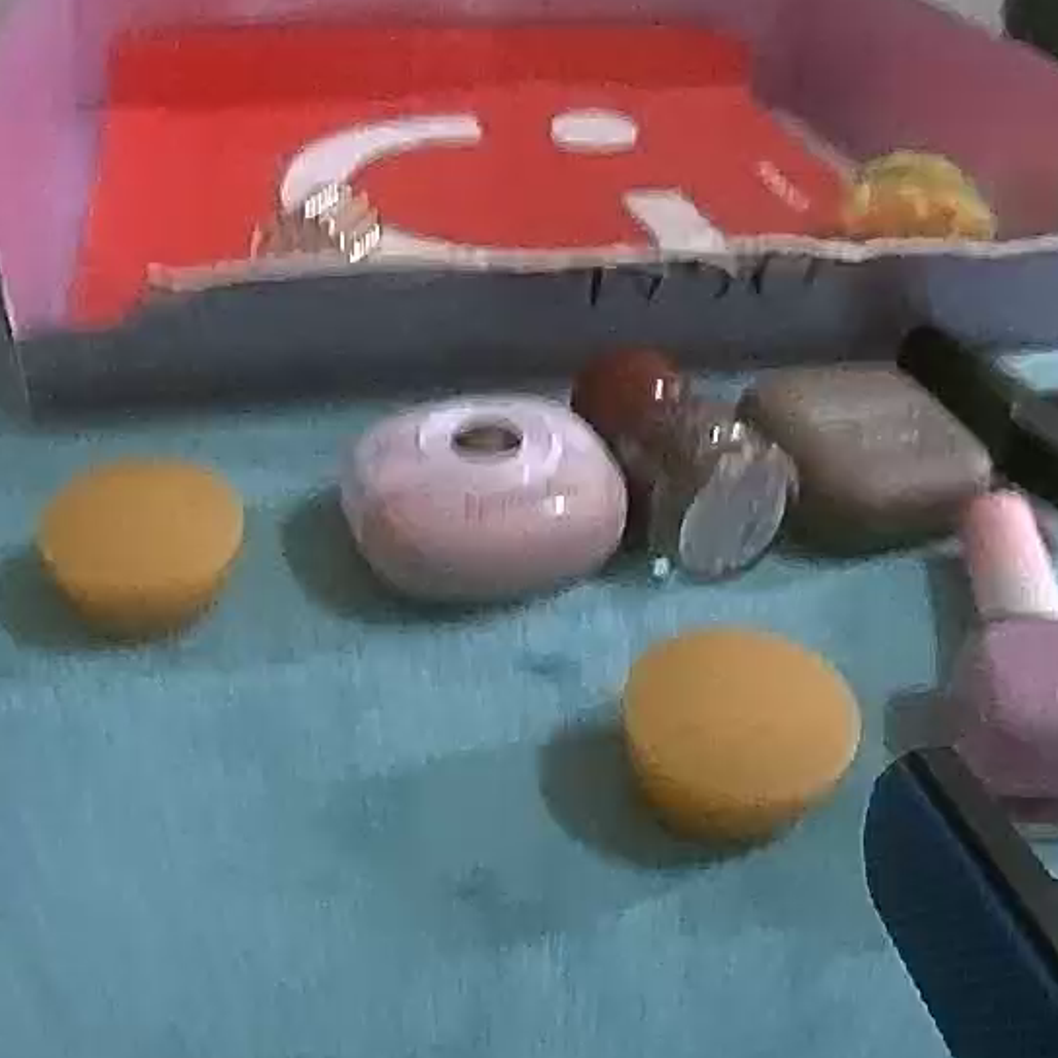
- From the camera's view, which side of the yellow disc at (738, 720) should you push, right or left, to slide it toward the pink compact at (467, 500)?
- Right
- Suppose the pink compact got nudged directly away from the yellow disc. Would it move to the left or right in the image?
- Left
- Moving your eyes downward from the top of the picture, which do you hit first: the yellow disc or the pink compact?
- The pink compact
